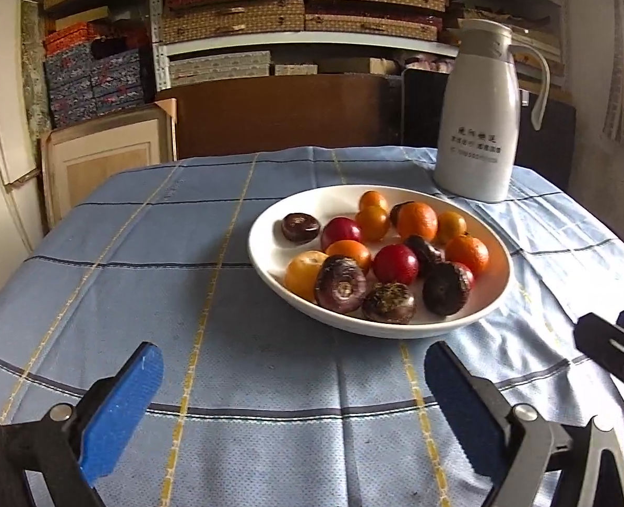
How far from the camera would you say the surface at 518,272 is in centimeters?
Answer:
About 31.0cm.
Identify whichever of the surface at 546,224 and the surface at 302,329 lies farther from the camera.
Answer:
The surface at 546,224.
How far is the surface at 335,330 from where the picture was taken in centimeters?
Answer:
About 24.9cm.
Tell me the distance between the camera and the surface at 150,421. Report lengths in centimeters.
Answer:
About 17.2cm.
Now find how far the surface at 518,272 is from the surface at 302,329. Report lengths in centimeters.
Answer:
About 25.3cm.
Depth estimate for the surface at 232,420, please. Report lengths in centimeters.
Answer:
About 18.0cm.
